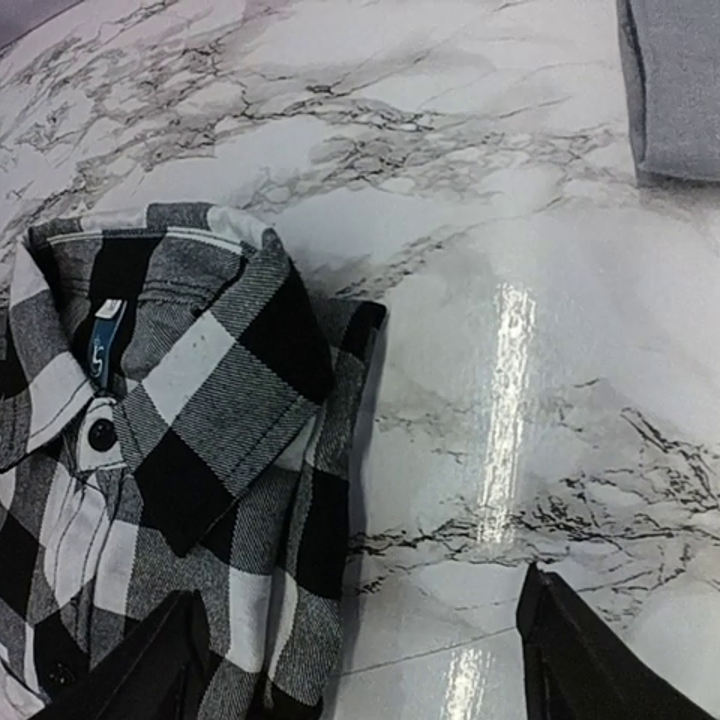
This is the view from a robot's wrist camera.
Q1. Answer left or right: which side of the hand is the collar on in the photo?
A1. left

Q2. Hey, if I nudge the gripper 2 in forward, are the fingertips going to end up short of the collar? (yes/no)
A2. yes

Q3. gripper needs to line up with the soft black-and-white large-check cloth shirt @ 189,471. which way should it move sideways, left or right?
A3. left

